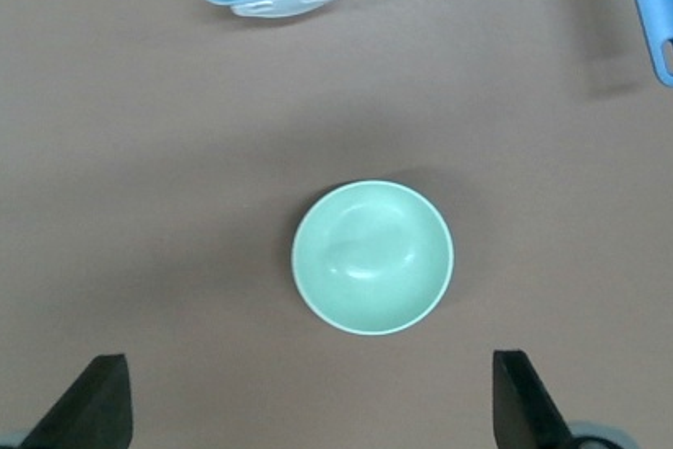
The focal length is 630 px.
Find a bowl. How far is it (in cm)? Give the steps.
Location: (373, 253)
Edge pixels: (293, 257), (453, 257)
Apparent size = 453 - 293 = 160 px
Actual size ≈ 14.4 cm
Depth = focal length · actual size / apparent size = 630 · 14.4 / 160 = 56.7 cm
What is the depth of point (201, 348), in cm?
59.9
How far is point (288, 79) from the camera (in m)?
0.569
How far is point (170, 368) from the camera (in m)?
0.600
